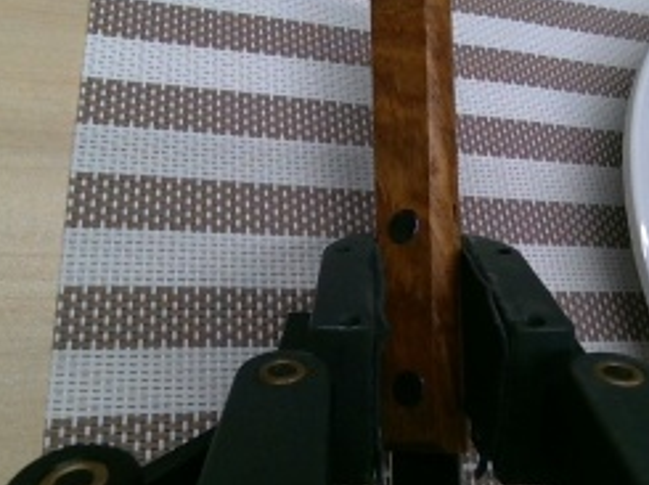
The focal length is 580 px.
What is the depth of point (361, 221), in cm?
12.2
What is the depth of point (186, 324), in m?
0.10
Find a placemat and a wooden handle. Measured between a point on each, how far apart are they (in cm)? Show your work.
Placemat: pixel (221, 165), depth ≈ 11.8 cm
Wooden handle: pixel (411, 25), depth ≈ 9.8 cm
Offset across the image ≈ 4.3 cm
Depth offset = 11.8 − 9.8 = 2.0 cm
Straight-line distance = √(offset across the image² + depth offset²) = √(4.3² + 2.0²) = 4.7 cm
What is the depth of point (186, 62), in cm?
12.6
